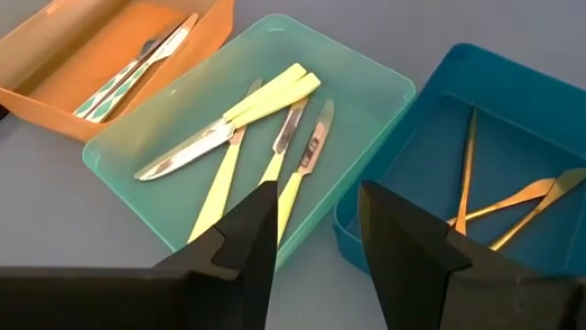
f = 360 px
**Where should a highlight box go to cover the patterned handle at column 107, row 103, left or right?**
left

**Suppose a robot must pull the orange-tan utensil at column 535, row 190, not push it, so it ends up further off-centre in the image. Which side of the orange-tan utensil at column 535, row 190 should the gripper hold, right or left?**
right

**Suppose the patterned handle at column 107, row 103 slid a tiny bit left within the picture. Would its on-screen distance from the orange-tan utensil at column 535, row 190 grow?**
yes

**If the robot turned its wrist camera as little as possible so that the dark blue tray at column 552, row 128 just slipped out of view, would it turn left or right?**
left

